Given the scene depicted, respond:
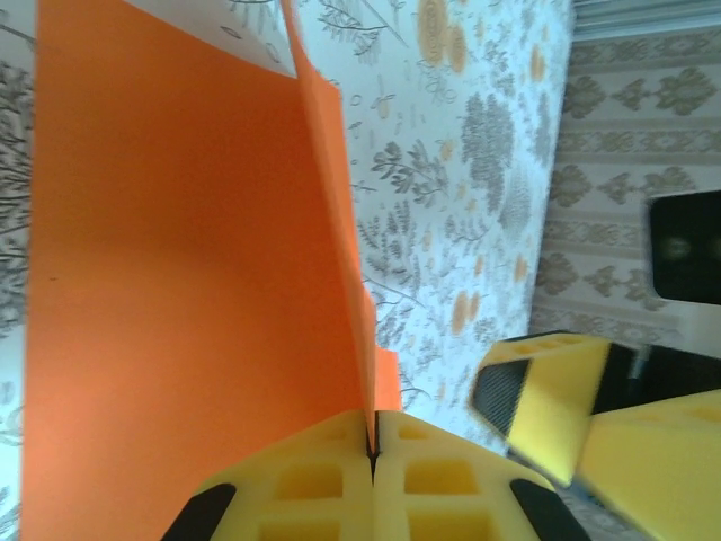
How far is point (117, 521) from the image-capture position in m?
0.125

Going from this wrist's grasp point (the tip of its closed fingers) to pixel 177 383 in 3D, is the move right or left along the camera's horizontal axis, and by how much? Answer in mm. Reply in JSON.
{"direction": "left", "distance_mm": 60}

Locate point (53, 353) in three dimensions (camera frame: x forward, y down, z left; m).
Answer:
(0.105, 0.020, 0.075)

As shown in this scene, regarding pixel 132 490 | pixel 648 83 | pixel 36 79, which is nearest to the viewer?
pixel 36 79

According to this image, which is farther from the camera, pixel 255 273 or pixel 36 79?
pixel 255 273

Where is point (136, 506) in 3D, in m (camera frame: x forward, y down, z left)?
(0.129, 0.070, 0.068)

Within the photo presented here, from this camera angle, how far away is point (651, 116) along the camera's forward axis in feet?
2.092

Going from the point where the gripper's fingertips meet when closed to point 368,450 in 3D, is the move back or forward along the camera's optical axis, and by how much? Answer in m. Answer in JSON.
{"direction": "back", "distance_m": 0.021}

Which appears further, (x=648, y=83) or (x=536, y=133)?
(x=648, y=83)

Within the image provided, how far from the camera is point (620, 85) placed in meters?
0.660

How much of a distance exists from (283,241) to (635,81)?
707 millimetres

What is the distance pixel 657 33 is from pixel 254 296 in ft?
2.507

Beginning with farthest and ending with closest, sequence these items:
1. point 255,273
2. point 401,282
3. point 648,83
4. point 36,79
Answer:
1. point 648,83
2. point 401,282
3. point 255,273
4. point 36,79

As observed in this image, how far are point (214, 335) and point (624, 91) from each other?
73.7cm

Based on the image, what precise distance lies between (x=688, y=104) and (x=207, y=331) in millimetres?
744

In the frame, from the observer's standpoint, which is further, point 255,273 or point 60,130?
point 255,273

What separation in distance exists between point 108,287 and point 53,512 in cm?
5.8

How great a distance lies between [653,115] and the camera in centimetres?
63.7

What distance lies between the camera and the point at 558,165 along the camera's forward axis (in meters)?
0.697

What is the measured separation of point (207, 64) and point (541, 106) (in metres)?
0.512

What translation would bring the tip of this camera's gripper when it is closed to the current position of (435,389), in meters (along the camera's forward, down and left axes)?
(0.257, 0.060, -0.055)

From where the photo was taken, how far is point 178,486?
14.1cm

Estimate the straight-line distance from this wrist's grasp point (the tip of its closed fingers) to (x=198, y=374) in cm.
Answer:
7.4

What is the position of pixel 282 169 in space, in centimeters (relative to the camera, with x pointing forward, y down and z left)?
(16.2, -3.7, 3.0)

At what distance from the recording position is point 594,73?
0.678 meters

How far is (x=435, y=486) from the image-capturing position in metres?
0.072

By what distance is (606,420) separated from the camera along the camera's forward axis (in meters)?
0.102
